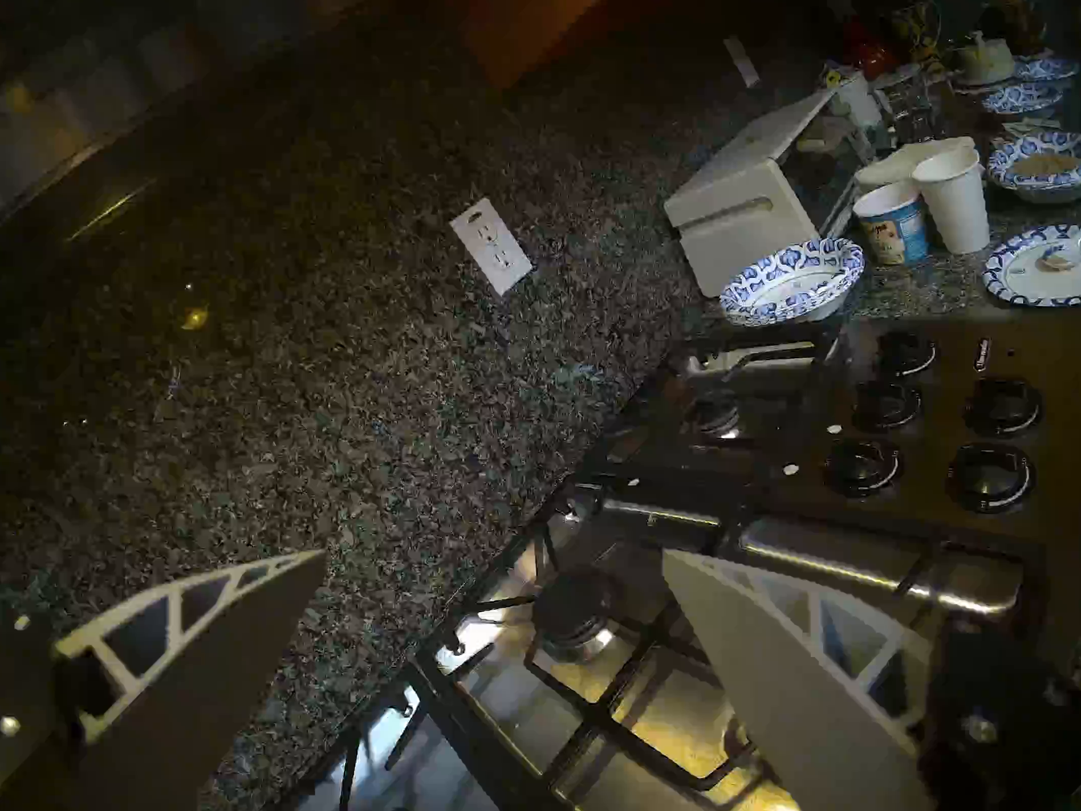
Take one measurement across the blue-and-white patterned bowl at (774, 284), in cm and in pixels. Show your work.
True size ≈ 17.8 cm
Opposite edges: (720, 293), (860, 273)
Size in the image = sqrt((860 - 720)^2 + (293 - 273)^2) = 141 px
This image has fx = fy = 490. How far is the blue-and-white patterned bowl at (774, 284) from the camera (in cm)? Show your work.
Distance = focal length * true size / size in the image = 490 * 17.8 / 141 = 61.9 cm
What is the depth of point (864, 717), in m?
0.055
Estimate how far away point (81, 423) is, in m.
0.418
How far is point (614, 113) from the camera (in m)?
0.737
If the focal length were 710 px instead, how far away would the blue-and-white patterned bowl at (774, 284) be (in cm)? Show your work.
Distance = focal length * true size / size in the image = 710 * 17.8 / 141 = 89.6 cm
